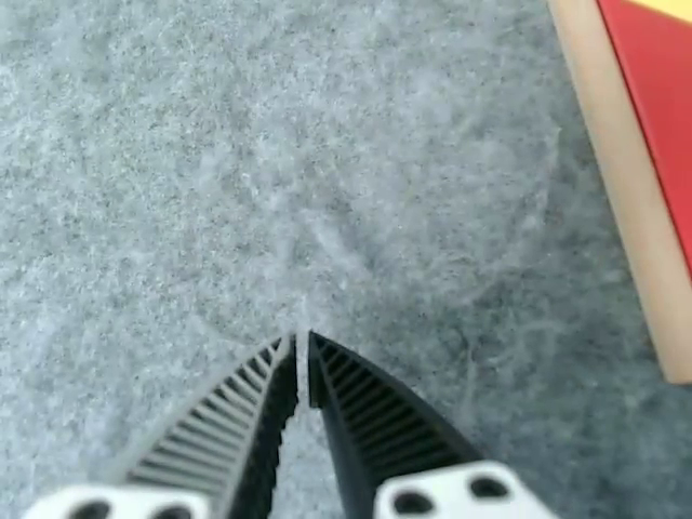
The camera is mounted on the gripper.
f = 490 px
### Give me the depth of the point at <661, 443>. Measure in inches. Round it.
About 5 in.

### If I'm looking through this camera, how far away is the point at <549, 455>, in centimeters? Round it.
About 13 cm.

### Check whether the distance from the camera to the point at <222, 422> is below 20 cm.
Yes.

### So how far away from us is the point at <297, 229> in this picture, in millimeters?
About 159 mm.

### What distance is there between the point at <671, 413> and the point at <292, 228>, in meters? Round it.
About 0.12 m.

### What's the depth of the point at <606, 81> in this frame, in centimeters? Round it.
About 13 cm.

